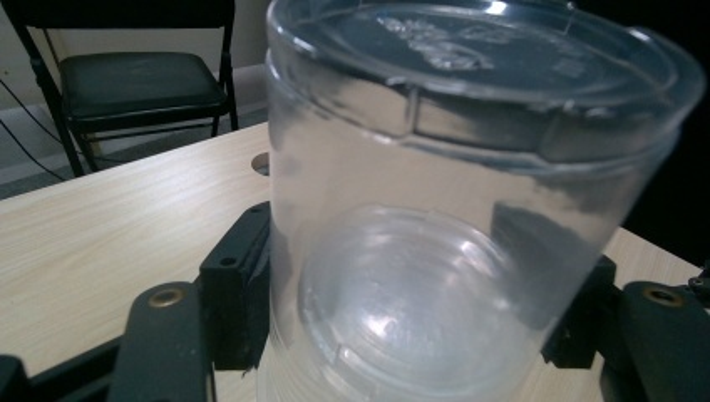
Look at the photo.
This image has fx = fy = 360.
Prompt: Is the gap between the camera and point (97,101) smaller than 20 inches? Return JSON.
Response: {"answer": false}

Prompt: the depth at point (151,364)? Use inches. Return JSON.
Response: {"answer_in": 2.0}

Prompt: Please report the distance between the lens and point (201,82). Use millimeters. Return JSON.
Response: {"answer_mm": 1035}

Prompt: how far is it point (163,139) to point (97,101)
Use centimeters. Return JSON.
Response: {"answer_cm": 56.9}

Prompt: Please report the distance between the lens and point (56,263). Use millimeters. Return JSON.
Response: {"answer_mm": 272}

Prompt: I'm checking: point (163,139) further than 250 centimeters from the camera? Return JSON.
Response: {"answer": false}

